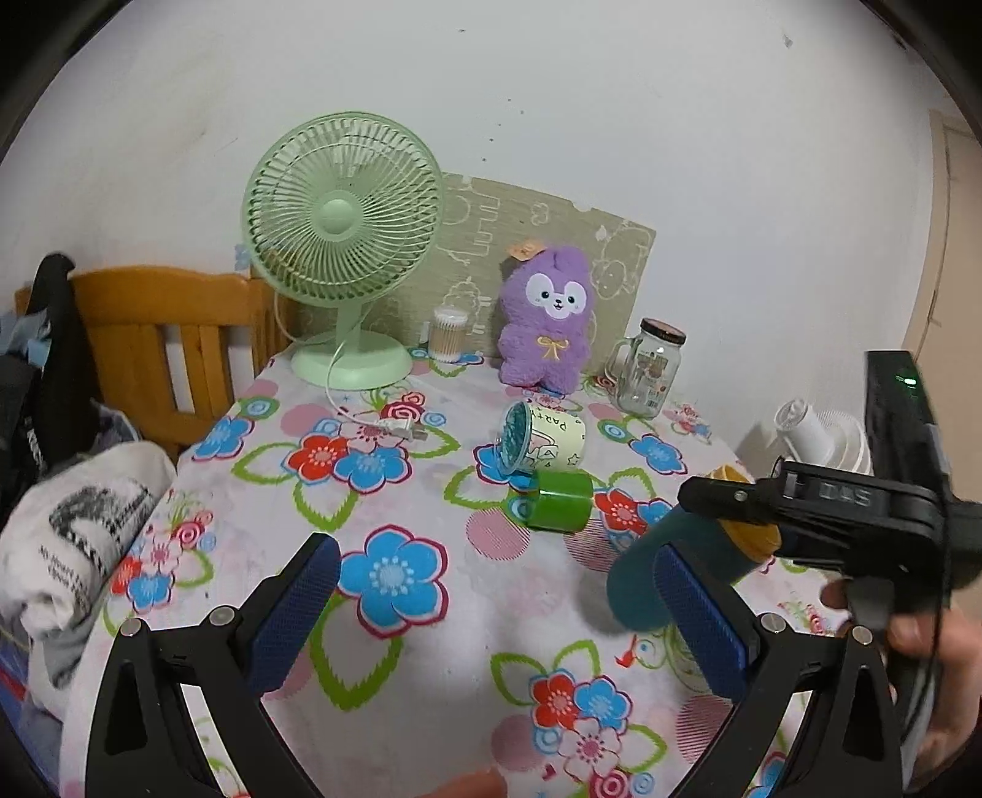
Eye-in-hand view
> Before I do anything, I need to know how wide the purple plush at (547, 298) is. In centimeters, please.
12.0 cm.
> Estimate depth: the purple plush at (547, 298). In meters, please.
0.507 m.
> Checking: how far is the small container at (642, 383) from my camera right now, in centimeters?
52.4 cm.
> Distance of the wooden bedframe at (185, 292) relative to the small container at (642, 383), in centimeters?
76.1 cm.
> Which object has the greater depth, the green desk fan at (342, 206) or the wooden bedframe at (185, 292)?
The wooden bedframe.
